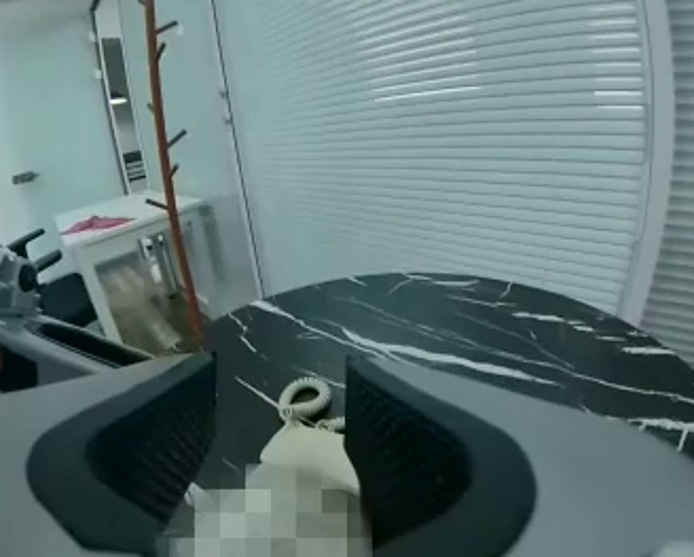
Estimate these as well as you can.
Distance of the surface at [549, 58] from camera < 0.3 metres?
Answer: No.
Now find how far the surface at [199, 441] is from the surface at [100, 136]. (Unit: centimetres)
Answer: About 337.7 centimetres.
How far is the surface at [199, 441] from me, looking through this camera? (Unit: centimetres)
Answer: About 8.9 centimetres.
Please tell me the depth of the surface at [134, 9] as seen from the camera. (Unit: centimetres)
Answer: About 127.4 centimetres.
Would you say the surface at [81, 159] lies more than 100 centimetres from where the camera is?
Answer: Yes.
